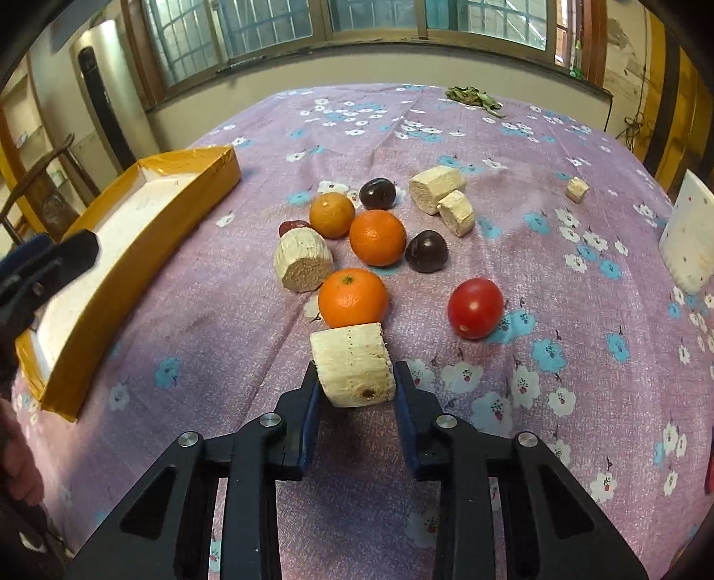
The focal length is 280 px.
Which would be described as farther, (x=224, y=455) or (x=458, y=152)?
(x=458, y=152)

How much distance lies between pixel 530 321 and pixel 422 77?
1.240 meters

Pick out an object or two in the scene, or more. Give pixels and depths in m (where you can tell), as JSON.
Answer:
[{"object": "red date", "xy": [285, 227]}, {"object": "pale sugarcane chunk", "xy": [353, 365], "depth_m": 0.102}, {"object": "tray", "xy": [192, 201], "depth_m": 0.211}, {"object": "red tomato", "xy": [475, 308], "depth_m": 0.119}]

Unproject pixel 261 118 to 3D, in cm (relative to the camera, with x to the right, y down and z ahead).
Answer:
(-17.1, -32.8, 40.4)

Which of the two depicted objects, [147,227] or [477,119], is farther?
[477,119]

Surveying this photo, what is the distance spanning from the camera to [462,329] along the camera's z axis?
0.124m

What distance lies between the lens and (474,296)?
12.1cm

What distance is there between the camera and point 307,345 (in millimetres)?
143

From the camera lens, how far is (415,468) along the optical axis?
0.065 m

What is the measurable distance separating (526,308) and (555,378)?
4.5cm

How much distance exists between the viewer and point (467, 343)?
0.436 ft

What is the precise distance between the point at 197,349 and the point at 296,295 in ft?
0.238

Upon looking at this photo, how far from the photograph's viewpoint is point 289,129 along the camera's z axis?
1.162 feet

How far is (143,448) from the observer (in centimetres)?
10.9

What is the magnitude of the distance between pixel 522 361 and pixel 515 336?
0.050ft

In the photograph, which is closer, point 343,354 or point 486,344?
point 343,354

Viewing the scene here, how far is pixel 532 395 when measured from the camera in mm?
112

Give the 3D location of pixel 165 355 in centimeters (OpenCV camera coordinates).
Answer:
(-12.4, 3.8, 14.6)
